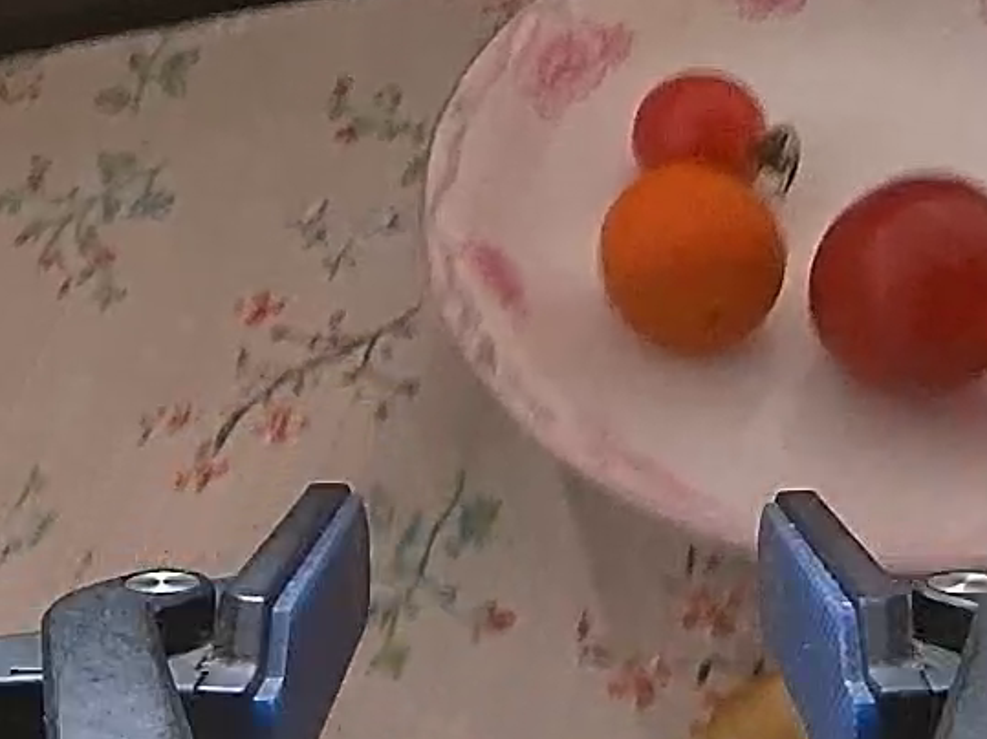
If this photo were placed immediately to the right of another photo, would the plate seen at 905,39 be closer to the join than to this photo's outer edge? no
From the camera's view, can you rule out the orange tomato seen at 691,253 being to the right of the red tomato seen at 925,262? yes
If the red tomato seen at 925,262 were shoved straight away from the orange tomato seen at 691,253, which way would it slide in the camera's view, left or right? right
